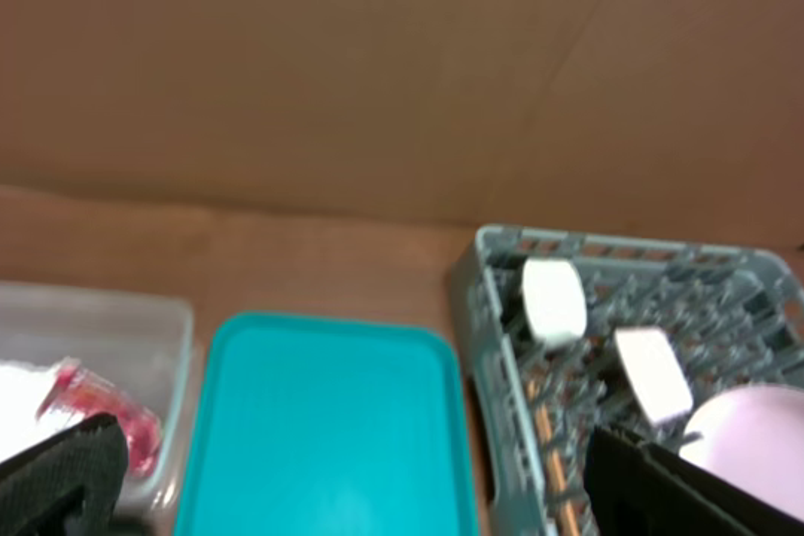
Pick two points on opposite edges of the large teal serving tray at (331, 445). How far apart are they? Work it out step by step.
Actual size ≈ 30.0 cm
Edges: (197, 425), (463, 425)
Size in pixels = 463 − 197 = 266 px
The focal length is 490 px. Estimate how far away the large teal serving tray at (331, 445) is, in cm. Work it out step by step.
Distance = focal length × actual size ÷ size in pixels = 490 × 30.0 ÷ 266 = 55.3 cm
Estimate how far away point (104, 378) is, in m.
0.530
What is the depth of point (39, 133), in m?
0.583
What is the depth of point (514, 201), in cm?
73.1
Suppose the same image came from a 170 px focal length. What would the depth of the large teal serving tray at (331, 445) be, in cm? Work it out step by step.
Distance = focal length × actual size ÷ size in pixels = 170 × 30.0 ÷ 266 = 19.2 cm
